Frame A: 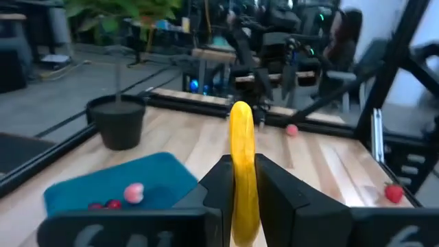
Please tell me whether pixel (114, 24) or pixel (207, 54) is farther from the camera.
Pixel (207, 54)
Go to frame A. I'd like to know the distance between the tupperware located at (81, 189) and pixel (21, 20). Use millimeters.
3898mm
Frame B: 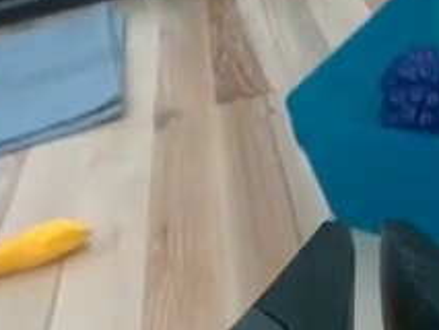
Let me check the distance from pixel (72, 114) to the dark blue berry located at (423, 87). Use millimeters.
261mm
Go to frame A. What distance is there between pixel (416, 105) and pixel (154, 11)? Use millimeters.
5357mm
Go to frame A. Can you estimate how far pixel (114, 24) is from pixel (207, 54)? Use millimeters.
1752mm
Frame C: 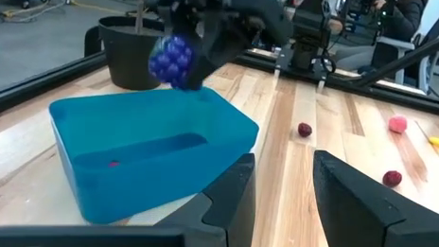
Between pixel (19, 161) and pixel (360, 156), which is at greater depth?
Pixel (360, 156)
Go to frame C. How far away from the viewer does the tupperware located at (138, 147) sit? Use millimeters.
387mm
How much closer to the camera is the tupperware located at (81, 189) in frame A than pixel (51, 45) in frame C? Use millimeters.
2635mm
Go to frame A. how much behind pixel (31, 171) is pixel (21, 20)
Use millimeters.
2541mm
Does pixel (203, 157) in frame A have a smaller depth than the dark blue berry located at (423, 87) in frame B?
No
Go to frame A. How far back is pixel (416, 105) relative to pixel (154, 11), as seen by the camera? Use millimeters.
3765mm
